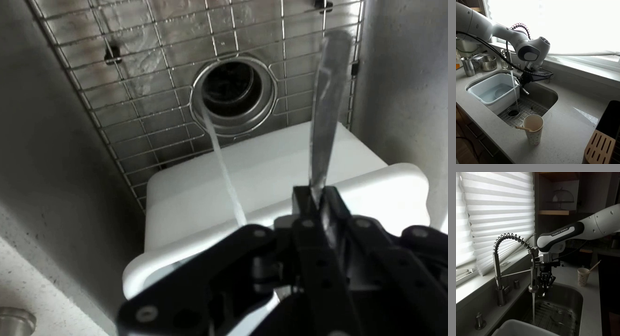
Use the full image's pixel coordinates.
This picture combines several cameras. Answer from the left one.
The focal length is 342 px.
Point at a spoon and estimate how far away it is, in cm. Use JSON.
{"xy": [329, 103], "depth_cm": 14.1}
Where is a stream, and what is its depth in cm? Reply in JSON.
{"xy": [225, 172], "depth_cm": 43.3}
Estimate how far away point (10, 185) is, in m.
0.25
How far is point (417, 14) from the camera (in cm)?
36.4
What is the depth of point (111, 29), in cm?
36.6
